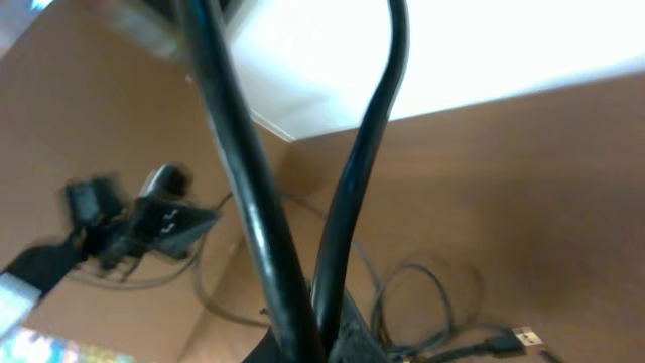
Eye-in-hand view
Question: What's the depth of the point at (179, 327) in this frame (centimetres)? No need to be exact. Leave out the unit.
Answer: 101

Question: Can you tell me which is farther away, the point at (276, 156) or the point at (527, 346)?
Answer: point at (276, 156)

Question: The point at (328, 75) closer than 100cm to the lens?
Answer: Yes.

Question: Say whether the point at (507, 46) is located less than 21cm from the camera that shot this.
Answer: No.

